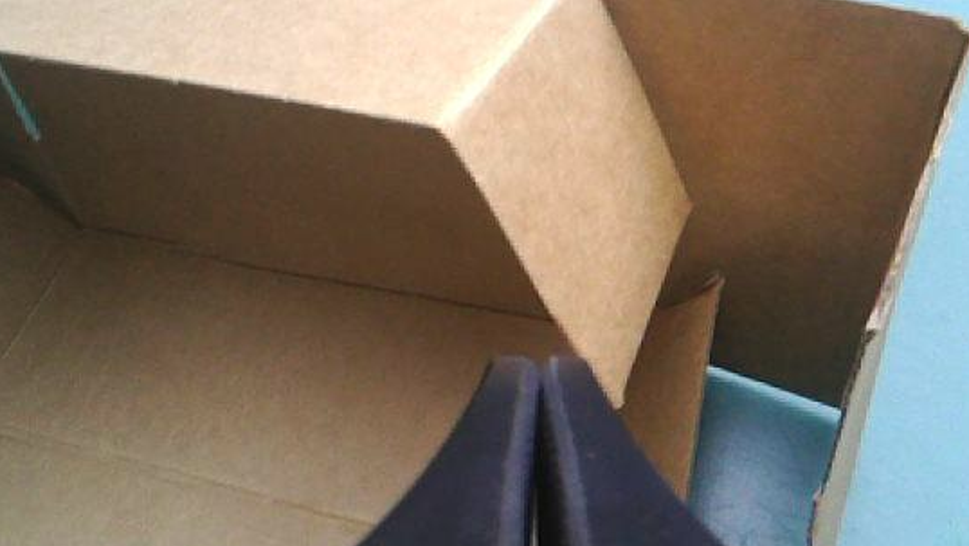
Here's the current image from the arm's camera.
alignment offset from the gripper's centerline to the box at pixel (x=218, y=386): left 12.3 cm / down 12.4 cm
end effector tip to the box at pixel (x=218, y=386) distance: 26.3 cm
